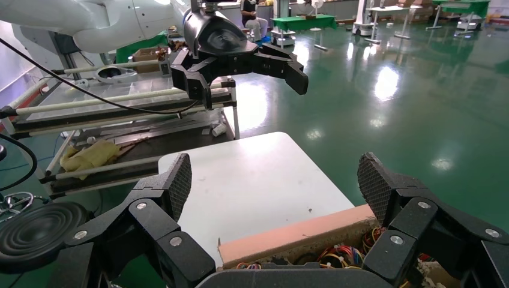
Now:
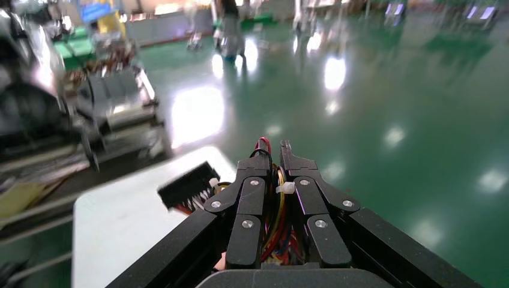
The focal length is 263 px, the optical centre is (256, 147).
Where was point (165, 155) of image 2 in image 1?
[226, 135]
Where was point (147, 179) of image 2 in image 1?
[224, 151]
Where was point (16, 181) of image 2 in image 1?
[97, 139]
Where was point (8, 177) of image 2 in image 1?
[89, 135]
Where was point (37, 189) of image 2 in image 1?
[115, 148]
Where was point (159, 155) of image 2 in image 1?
[221, 134]
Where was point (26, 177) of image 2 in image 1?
[105, 137]
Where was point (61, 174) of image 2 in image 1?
[133, 139]
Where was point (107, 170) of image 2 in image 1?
[171, 142]
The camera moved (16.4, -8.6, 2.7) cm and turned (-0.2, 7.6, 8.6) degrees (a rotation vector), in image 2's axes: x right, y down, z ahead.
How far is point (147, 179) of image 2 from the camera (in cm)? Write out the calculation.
In image 1: (224, 151)
Lens distortion: small
Without the rotation = (224, 151) rotated by (0.2, -7.6, -8.6) degrees = (189, 158)
Parallax in x = 189 - 147 = 42 px
Pixels from centre = 189 - 256 = -67 px
Depth = (focal length · move right - pixels from centre · move ahead) / parallax = (263 · 16.4 - (-67) · 2.7) / 42 = (4313.2 - (-180.9)) / 42 = 4494.1 / 42 = 107.0 cm
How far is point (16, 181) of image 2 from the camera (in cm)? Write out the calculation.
In image 1: (97, 139)
Lens distortion: small
Without the rotation = (97, 139) rotated by (0.2, -7.6, -8.6) degrees = (46, 166)
Parallax in x = 46 - 16 = 30 px
Pixels from centre = 46 - 256 = -210 px
Depth = (focal length · move right - pixels from centre · move ahead) / parallax = (263 · 16.4 - (-210) · 2.7) / 30 = (4313.2 - (-567)) / 30 = 4880.2 / 30 = 162.7 cm
